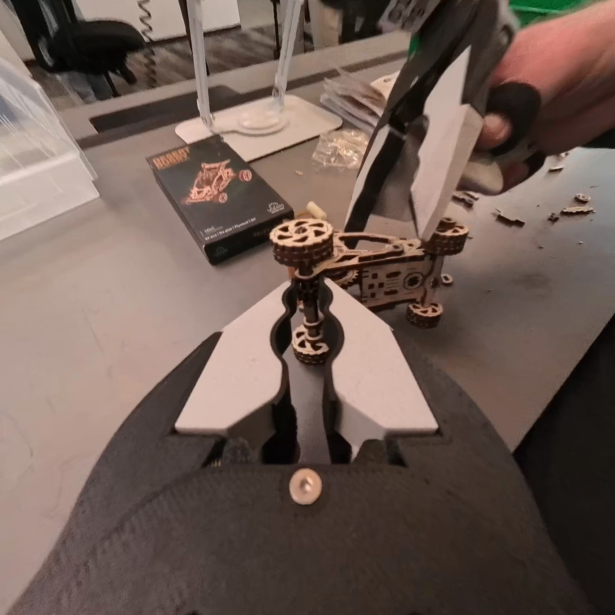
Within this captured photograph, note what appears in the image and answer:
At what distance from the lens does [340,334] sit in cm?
9.3

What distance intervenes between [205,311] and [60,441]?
117mm

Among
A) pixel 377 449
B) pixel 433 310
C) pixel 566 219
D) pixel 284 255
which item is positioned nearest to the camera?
pixel 377 449

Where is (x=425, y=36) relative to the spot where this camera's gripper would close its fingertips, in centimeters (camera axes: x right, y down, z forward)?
(8.1, -17.2, 2.6)

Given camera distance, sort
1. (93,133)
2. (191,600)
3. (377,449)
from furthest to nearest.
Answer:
(93,133) > (377,449) > (191,600)

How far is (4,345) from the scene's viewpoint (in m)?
0.20

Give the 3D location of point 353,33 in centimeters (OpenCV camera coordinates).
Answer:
(33.8, -203.1, 191.0)

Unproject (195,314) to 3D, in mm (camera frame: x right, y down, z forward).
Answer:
(-91, 5, 211)

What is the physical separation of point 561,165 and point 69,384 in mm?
563

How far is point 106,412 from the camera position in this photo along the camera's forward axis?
169 mm

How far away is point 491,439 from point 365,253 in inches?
4.28

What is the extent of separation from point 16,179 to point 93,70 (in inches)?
75.84

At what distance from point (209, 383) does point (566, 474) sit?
20.9 cm

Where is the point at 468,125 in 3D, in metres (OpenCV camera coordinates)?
(0.077, -0.087, 0.123)

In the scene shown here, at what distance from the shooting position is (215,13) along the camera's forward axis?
334.8 centimetres

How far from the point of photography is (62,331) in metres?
0.20

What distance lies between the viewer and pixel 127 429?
0.06 m

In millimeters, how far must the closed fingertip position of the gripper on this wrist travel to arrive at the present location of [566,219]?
306

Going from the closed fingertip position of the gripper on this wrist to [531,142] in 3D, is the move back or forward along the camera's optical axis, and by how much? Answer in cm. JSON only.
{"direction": "forward", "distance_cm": 2.3}

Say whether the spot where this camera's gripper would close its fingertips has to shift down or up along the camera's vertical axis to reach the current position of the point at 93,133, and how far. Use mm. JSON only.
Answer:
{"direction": "up", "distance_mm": 255}

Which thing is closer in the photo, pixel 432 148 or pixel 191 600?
pixel 191 600

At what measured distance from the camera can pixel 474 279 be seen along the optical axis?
8.94 inches

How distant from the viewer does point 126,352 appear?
192 millimetres

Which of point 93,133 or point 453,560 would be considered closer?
point 453,560

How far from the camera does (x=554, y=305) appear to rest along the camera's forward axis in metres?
0.21

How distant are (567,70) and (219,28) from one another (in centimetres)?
512.2

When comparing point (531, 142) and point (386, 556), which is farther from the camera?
point (531, 142)
